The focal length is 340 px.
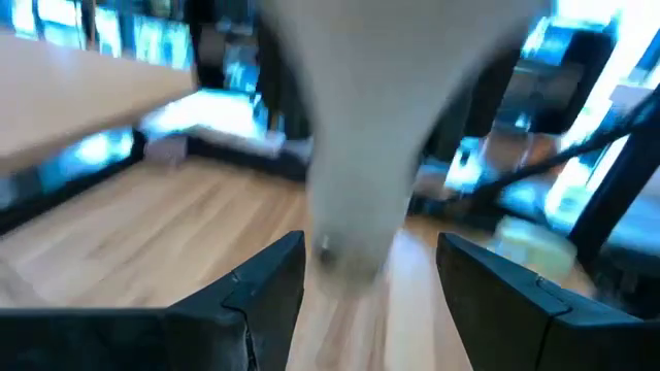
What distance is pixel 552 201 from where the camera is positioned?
59.3 centimetres

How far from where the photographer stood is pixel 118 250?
1.285 feet

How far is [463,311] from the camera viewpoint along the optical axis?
86mm

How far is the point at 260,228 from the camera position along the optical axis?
1.557 ft

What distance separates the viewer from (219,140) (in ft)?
2.13

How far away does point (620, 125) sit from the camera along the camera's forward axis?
434 mm

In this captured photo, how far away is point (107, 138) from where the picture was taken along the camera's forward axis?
1.834 feet

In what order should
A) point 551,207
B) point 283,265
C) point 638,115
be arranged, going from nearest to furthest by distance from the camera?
point 283,265, point 638,115, point 551,207

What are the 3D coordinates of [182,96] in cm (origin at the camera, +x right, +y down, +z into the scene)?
(-32.8, -20.1, 72.2)

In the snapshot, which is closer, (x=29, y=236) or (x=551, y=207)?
(x=29, y=236)

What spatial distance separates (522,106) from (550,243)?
1.320 feet

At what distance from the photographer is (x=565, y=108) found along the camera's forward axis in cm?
16.0

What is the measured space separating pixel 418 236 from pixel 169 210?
1.219ft

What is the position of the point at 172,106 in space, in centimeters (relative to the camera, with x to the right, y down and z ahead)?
(-33.5, -17.2, 69.6)

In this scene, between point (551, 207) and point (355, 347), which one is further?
point (551, 207)

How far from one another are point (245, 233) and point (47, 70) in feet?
2.07

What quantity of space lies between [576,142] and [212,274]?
1.678 feet

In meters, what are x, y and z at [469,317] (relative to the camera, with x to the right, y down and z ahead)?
(0.034, 0.032, 0.082)

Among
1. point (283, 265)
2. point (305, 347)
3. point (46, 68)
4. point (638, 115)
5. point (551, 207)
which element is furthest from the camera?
point (46, 68)

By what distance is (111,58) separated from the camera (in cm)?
88.7

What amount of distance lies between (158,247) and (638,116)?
62.7cm

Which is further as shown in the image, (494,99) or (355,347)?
(355,347)

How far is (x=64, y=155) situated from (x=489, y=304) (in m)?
0.60
